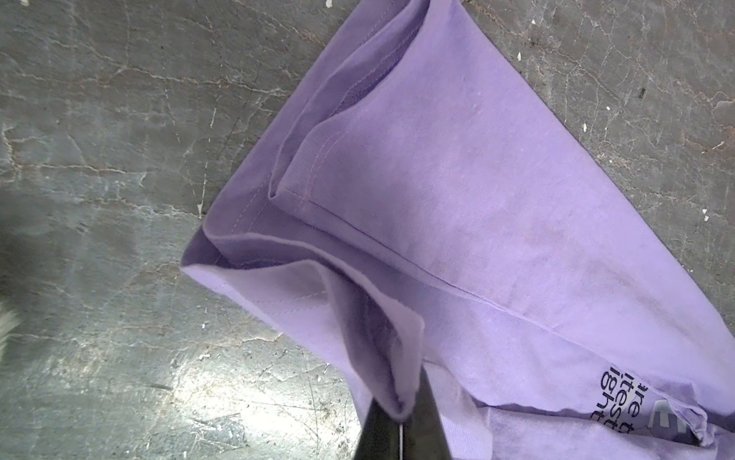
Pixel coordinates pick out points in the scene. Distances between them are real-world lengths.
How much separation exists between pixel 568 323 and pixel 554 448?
0.08 meters

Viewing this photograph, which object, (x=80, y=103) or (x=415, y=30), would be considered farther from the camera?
(x=415, y=30)

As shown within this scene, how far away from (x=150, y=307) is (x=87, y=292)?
2.5 centimetres

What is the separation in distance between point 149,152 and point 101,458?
133 millimetres

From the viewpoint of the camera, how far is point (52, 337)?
0.17 metres

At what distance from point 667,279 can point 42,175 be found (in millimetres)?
394

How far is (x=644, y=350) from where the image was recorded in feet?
0.82

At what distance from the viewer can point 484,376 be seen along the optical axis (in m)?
0.23

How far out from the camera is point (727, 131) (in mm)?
272

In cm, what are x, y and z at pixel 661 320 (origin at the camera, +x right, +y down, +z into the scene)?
(23.1, 6.6, 25.1)

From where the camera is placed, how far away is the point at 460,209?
0.673ft

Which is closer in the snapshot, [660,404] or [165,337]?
[165,337]

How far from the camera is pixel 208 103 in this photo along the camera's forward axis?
0.17 metres

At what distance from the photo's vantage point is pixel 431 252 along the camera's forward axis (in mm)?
204

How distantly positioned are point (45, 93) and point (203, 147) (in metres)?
0.06

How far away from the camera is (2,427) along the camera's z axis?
0.17 metres

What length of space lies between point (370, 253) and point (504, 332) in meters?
0.11

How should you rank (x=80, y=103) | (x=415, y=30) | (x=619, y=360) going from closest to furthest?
(x=80, y=103), (x=415, y=30), (x=619, y=360)

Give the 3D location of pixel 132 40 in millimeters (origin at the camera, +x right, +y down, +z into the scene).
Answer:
(-103, -79, 157)

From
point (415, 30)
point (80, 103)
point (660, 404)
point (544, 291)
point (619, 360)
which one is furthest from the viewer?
point (660, 404)

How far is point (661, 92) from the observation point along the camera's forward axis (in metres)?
0.24

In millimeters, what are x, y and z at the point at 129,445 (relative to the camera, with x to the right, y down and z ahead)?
(-110, 93, 183)

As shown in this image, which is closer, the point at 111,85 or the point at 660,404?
the point at 111,85
